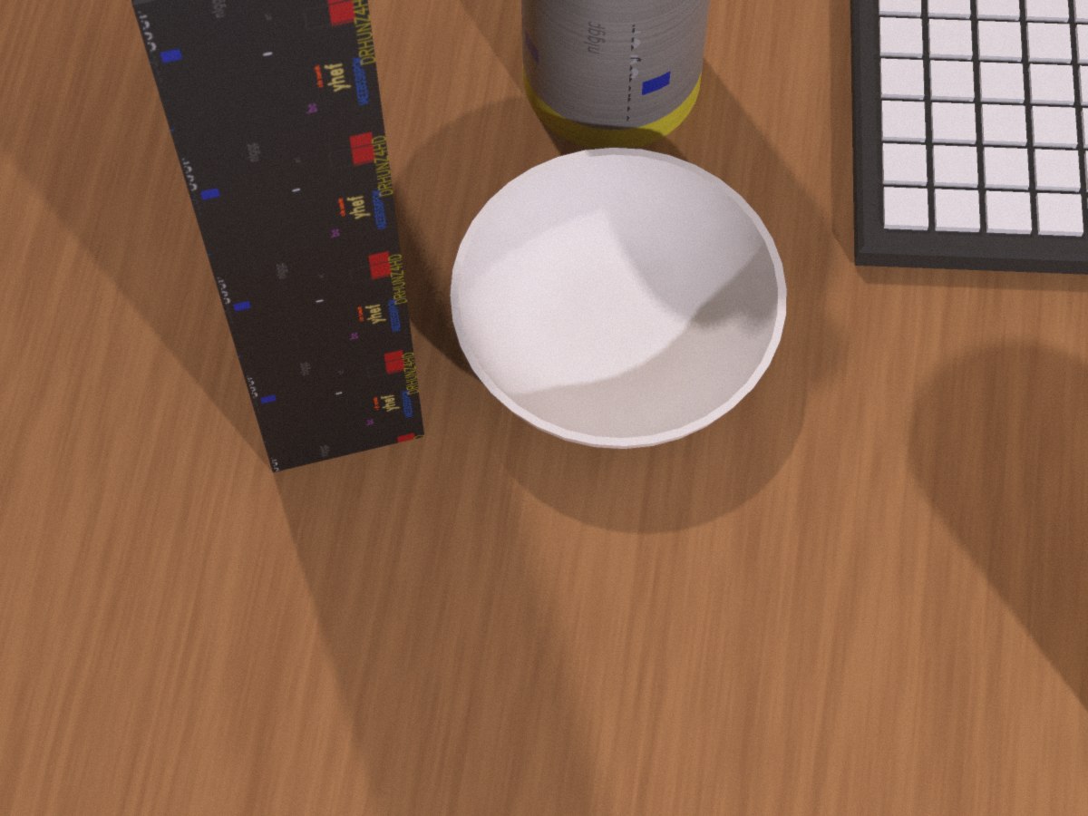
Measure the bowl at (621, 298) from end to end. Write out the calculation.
True size: about 11.9 cm
Opposite edges: (451, 298), (785, 298)
Size in the image = 785 - 451 = 334 px
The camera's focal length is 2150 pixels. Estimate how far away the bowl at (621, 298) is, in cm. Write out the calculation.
Depth = focal length * true size / size in the image = 2150 * 11.9 / 334 = 76.6 cm
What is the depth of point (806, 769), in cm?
72.6
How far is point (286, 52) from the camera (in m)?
0.544
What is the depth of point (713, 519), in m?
0.764
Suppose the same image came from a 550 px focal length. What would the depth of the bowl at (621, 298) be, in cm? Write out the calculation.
Depth = focal length * true size / size in the image = 550 * 11.9 / 334 = 19.6 cm
